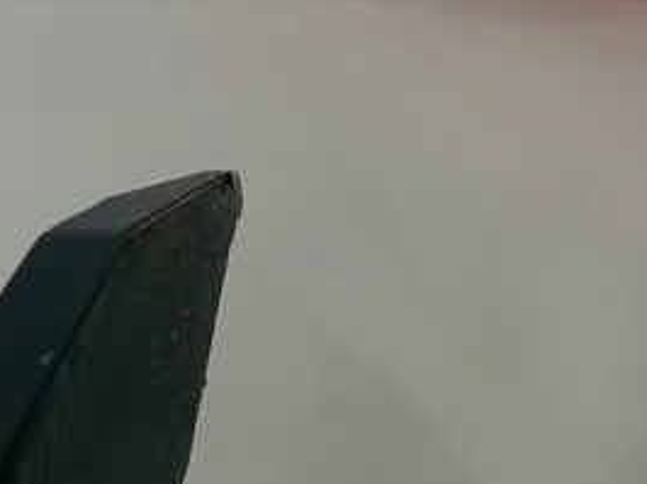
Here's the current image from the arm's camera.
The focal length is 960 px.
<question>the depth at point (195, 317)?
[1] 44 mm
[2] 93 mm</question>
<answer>[2]</answer>
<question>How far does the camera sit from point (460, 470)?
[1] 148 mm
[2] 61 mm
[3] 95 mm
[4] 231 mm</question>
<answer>[1]</answer>
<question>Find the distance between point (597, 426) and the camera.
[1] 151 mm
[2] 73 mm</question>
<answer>[1]</answer>
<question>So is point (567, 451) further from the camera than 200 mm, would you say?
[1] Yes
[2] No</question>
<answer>[2]</answer>
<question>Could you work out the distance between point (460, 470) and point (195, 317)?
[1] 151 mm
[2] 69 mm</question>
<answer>[2]</answer>
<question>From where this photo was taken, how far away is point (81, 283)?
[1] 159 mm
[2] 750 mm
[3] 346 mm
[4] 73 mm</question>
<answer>[4]</answer>
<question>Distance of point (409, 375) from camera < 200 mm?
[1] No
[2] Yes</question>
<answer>[2]</answer>
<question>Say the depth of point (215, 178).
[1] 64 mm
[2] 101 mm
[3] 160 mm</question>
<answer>[2]</answer>
